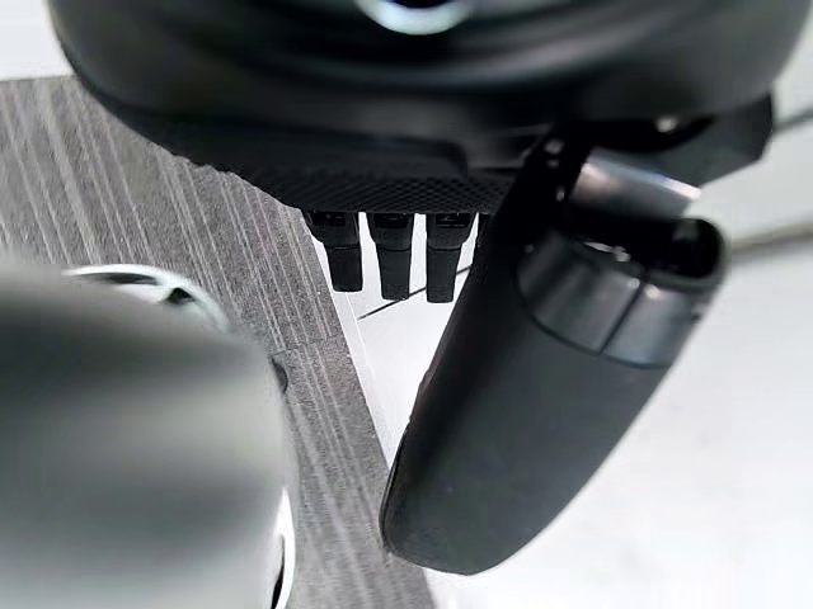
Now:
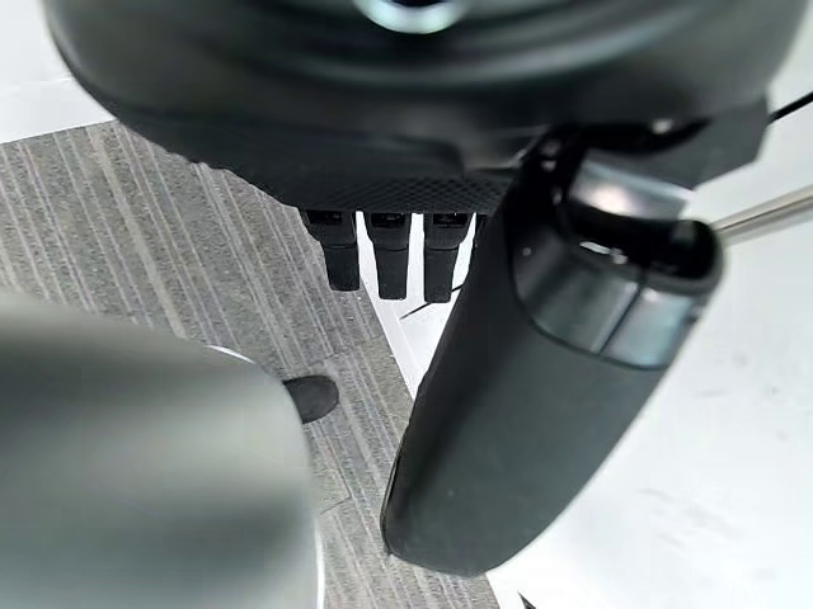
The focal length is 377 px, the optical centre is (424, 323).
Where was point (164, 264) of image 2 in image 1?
[104, 237]
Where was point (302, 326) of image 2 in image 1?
[254, 318]
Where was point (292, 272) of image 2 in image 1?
[248, 259]
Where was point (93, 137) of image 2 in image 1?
[39, 91]
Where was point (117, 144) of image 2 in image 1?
[65, 101]
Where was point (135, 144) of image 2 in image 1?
[86, 105]
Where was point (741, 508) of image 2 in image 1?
[674, 562]
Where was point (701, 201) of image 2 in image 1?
hidden
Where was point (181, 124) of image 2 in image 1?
on the gripper
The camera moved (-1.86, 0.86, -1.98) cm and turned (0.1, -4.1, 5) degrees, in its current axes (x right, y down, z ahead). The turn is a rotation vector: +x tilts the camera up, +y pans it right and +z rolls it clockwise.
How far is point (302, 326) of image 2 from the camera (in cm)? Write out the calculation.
Match in image 1: (254, 318)
Lens distortion: small
Corrected for the turn = (254, 318) rotated by (-0.1, 4.1, -5) degrees = (286, 332)
Disparity in x = 286 - 302 = -16 px
Pixels from centre = 286 - 424 = -138 px
Depth = (focal length * move right - pixels from centre * move ahead) / disparity = (377 * (-1.86) - (-138) * (-1.98)) / (-16) = (-701.22 - 273.24) / (-16) = -974.46 / (-16) = 60.9 cm
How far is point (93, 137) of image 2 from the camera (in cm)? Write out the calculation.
Match in image 1: (39, 91)
Lens distortion: too large to triangulate
Depth by eye: about 54.1 cm
